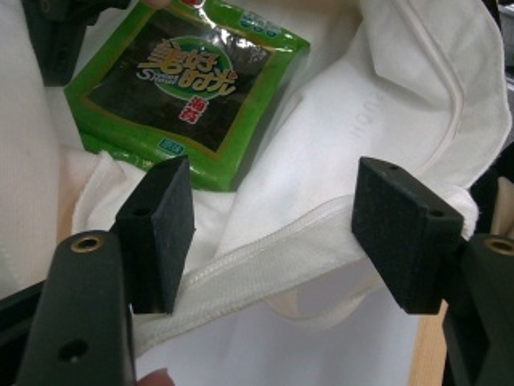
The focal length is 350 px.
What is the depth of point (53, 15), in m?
0.137
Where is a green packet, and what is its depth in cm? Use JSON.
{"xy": [171, 92], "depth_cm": 20.5}
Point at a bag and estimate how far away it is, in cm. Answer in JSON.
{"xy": [395, 92], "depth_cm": 20.3}
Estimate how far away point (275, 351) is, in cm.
18.1
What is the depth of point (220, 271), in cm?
10.3
